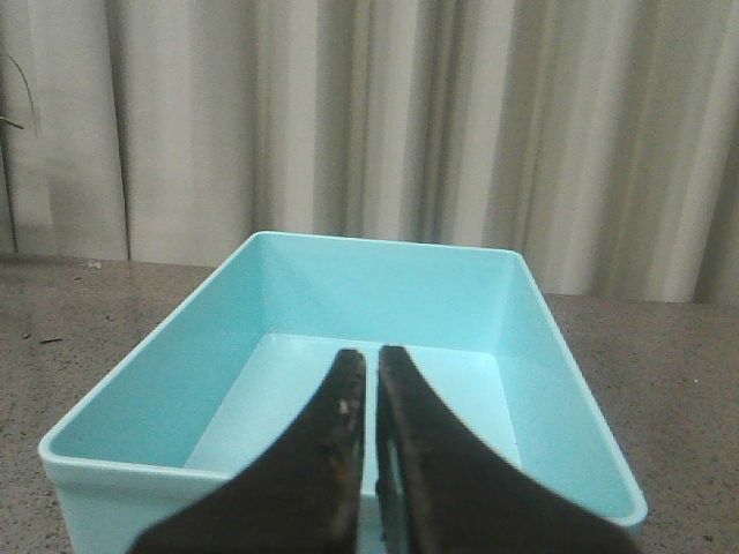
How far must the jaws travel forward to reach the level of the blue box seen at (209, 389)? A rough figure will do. Looks like 248 mm.
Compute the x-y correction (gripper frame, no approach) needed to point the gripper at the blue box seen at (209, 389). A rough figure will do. It's 109 mm left and 159 mm down in the gripper's frame.
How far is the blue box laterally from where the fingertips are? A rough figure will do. 109 mm left, approximately.
